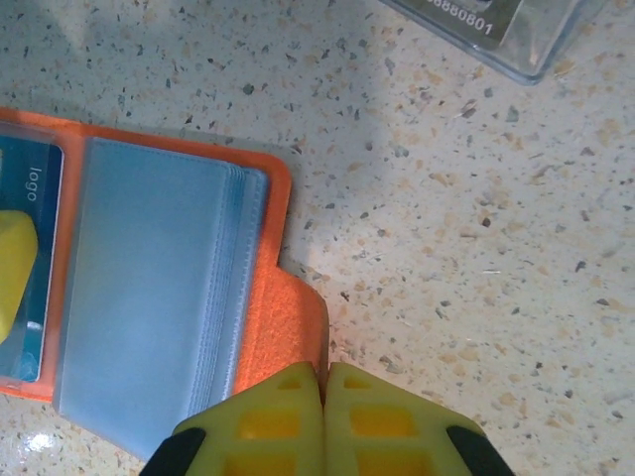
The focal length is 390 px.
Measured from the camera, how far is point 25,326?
13.6 centimetres

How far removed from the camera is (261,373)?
0.11 m

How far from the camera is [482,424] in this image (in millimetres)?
95

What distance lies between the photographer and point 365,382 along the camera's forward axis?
0.08m

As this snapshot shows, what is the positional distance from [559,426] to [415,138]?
76 millimetres

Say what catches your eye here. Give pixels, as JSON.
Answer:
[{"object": "clear acrylic tray", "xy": [540, 44]}]

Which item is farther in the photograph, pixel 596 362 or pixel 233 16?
pixel 233 16

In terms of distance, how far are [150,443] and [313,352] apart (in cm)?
6.5

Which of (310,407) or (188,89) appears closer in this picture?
(310,407)

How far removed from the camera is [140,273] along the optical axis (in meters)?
0.12

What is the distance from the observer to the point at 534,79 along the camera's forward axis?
0.09m

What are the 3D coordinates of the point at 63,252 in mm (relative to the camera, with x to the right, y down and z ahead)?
(-87, 4, 130)

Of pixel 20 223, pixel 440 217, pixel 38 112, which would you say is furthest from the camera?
pixel 38 112

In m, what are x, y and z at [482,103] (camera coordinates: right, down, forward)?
(0.039, -0.033, 0.092)

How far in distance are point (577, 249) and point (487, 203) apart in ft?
0.07

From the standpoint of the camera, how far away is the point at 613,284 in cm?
8.4

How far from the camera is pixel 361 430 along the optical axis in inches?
2.85
